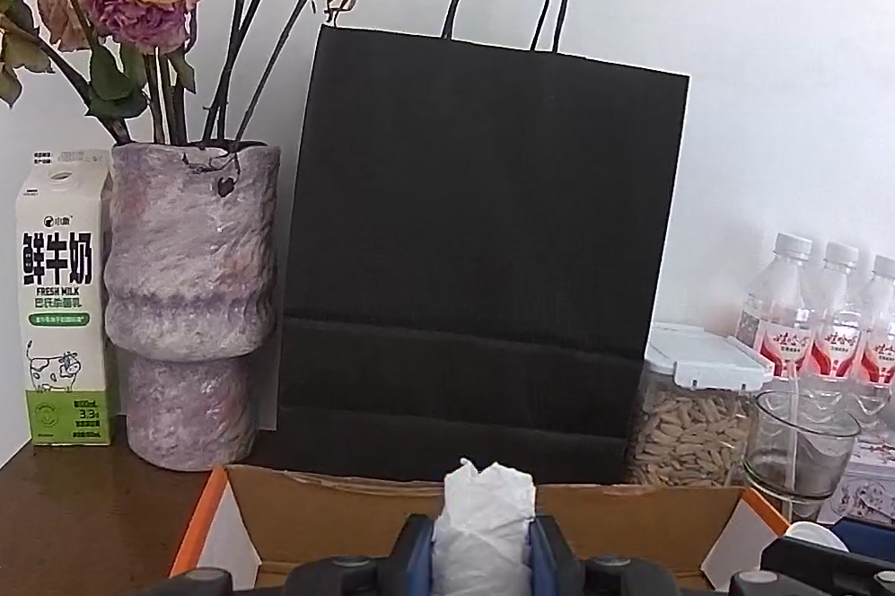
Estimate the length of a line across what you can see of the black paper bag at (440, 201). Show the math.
True span ≈ 24.8 cm
Opposite edges: (297, 184), (665, 230)
Apparent span = √((665 - 297)² + (230 - 184)²) = 371 px
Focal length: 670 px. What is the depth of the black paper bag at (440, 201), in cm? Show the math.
Distance from the camera = focal length × true span / apparent span = 670 × 24.8 / 371 = 44.8 cm
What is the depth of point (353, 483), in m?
0.366
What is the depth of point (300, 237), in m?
0.429
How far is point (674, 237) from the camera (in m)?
0.565
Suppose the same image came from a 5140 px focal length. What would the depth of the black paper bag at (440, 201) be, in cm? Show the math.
Distance from the camera = focal length × true span / apparent span = 5140 × 24.8 / 371 = 343.6 cm
